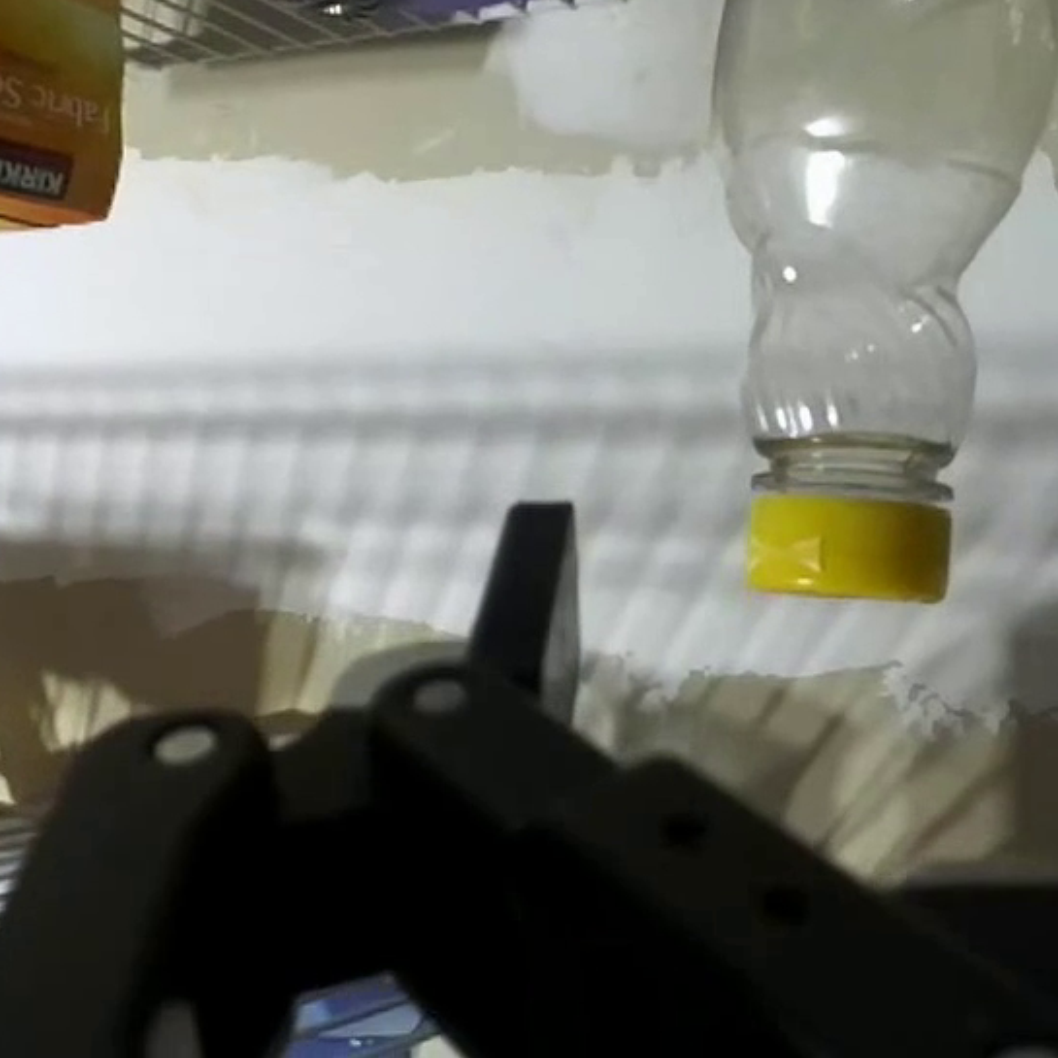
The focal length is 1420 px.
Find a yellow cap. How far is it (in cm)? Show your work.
Position in the image: (839, 544)
Edges: (747, 539), (950, 555)
Apparent span = √((950 - 747)² + (555 - 539)²) = 204 px
Real span ≈ 3.5 cm
Distance from the camera = focal length × real span / apparent span = 1420 × 3.5 / 204 = 24.4 cm
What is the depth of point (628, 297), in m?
0.62
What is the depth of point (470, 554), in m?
0.64
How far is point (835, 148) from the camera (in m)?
0.25
